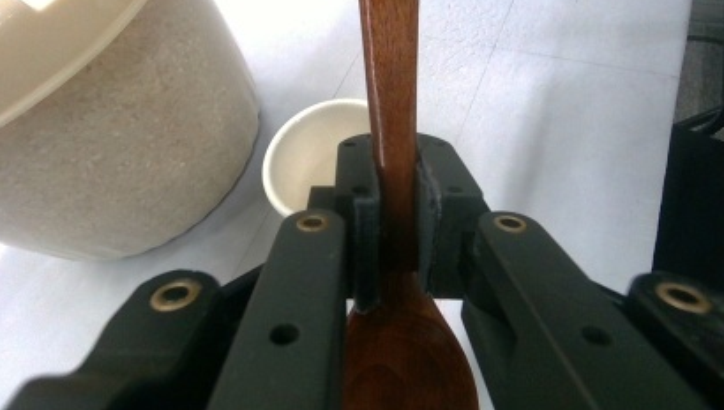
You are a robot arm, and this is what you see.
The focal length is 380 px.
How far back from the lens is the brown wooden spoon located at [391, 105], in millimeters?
89 mm.

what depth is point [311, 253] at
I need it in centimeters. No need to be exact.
7 cm.

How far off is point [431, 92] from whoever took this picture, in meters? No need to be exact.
0.25 m.

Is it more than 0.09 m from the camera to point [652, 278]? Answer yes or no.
No.

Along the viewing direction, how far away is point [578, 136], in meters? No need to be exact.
0.22 m.

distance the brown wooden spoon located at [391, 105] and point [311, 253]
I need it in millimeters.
40 mm.

